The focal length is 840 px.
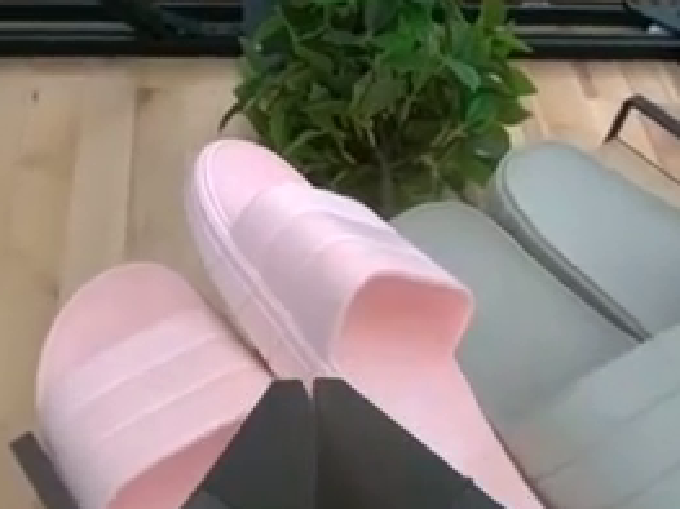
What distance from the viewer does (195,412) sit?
30.6cm

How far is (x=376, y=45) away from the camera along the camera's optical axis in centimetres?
56.8

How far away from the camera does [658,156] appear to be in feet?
2.531

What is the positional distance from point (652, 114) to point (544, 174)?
1.186 feet

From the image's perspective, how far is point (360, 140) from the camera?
60.4 cm

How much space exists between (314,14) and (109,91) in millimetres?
250

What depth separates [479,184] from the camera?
2.021ft

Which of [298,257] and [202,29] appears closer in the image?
[298,257]

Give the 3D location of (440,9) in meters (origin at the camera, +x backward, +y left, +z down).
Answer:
(-0.609, -0.069, -0.176)

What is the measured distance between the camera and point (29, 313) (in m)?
0.586

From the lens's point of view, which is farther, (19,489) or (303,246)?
(19,489)

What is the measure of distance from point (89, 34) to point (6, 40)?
0.257 ft

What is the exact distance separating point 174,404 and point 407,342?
0.091 metres

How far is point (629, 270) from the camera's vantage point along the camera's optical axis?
44.5cm

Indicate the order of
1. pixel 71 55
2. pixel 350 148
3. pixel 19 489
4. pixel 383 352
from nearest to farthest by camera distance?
pixel 383 352 → pixel 19 489 → pixel 350 148 → pixel 71 55

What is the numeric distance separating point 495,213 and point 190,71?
406 mm

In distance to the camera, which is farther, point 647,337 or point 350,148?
point 350,148

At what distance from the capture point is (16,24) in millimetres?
775

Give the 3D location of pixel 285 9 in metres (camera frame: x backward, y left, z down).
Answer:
(-0.586, 0.040, -0.173)

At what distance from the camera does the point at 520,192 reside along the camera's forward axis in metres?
0.469

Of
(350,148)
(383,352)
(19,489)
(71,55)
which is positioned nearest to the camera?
(383,352)

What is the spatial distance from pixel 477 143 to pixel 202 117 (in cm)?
25.5

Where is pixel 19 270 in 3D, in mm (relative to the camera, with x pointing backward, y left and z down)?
(-610, 245, 12)
